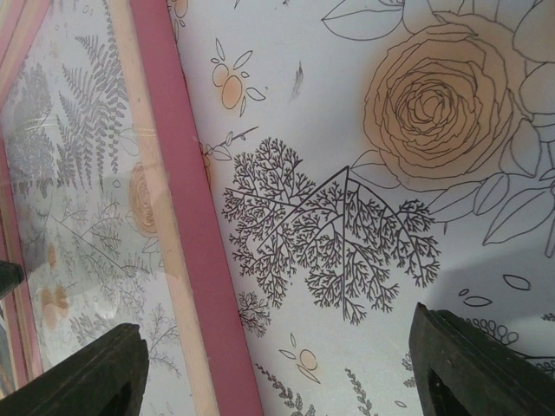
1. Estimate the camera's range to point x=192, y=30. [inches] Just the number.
6.2
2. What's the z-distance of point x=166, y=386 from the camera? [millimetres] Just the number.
195
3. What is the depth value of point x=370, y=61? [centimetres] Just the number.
10.5
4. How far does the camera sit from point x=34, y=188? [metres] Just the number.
0.324
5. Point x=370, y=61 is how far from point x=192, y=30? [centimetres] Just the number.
8.7
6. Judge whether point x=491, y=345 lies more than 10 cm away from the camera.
No.
